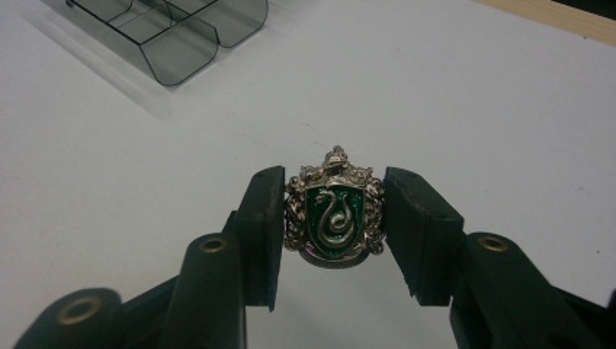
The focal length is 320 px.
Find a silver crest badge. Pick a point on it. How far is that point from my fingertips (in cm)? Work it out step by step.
Where the fingertips would meet: at (332, 192), depth ≈ 11.2 cm
Silver crest badge: at (334, 199), depth ≈ 8.5 cm
Ahead = object depth - fingertip depth = 8.5 - 11.2 = -2.7 cm
Right of the fingertips ≈ -0.1 cm
Down from the fingertips ≈ 0.0 cm
Straight-line distance = √(ahead² + right² + down²) = √((-2.7)² + (-0.1)² + 0.0²) = 2.7 cm
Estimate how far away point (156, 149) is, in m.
0.214
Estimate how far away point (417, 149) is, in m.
0.213
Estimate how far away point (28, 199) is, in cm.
19.4
